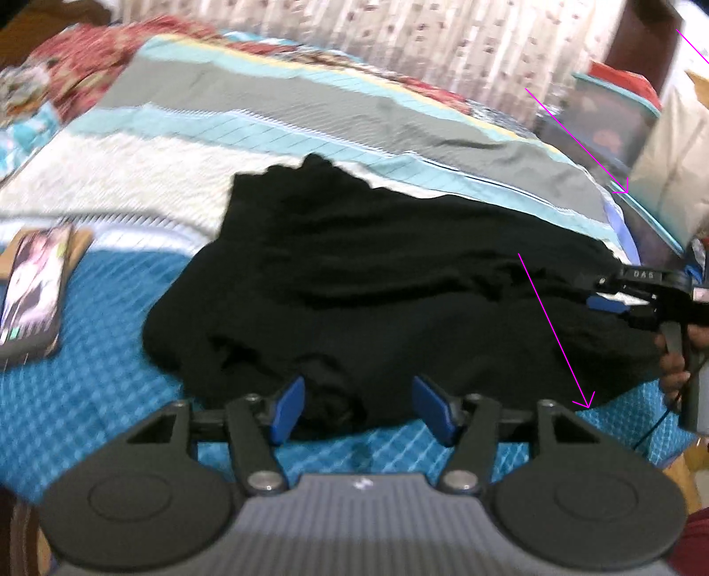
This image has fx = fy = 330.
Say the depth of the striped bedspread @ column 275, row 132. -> 52.6 cm.
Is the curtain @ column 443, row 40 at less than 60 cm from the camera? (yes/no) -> No.
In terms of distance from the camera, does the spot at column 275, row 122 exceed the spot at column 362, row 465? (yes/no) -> Yes.
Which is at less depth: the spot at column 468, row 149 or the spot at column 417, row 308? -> The spot at column 417, row 308.
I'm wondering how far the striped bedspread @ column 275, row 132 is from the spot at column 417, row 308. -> 44.1 cm.
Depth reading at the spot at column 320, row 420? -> 18.3 cm.
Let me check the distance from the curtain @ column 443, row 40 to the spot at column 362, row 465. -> 147.4 cm.
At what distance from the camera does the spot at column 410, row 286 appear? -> 30.2 cm.
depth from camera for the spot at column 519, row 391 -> 26.2 cm.
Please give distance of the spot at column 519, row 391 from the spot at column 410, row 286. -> 13.8 cm.
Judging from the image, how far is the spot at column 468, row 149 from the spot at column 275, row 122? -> 42.0 cm.
